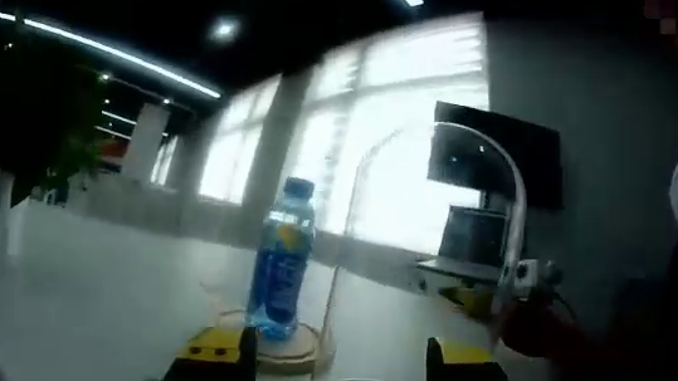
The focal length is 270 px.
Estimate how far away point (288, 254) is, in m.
0.311
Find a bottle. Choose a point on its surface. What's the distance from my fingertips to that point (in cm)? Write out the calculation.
Where the fingertips would meet: pixel (344, 320), depth ≈ 12.4 cm
Bottle: pixel (288, 229), depth ≈ 31.3 cm
Forward = object depth - fingertip depth = 31.3 - 12.4 = 18.9 cm
Right of the fingertips ≈ -7.1 cm
Down from the fingertips ≈ -3.6 cm
Total distance = sqrt(forward^2 + right^2 + down^2) = sqrt(18.9^2 + (-7.1)^2 + (-3.6)^2) = 20.5 cm
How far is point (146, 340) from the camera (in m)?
0.212
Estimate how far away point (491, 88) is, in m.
1.348
